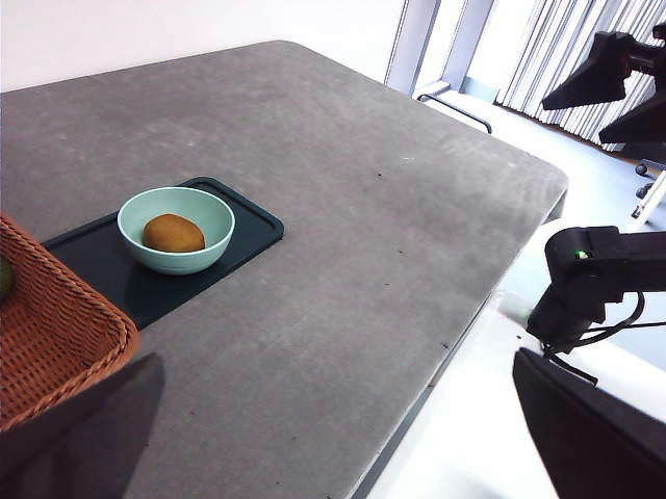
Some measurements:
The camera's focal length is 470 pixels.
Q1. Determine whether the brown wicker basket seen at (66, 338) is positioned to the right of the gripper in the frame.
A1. No

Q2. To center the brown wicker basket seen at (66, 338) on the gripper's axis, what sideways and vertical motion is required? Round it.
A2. Left by 24 centimetres, then down by 15 centimetres

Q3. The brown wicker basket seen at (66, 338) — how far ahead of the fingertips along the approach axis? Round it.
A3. 26 centimetres

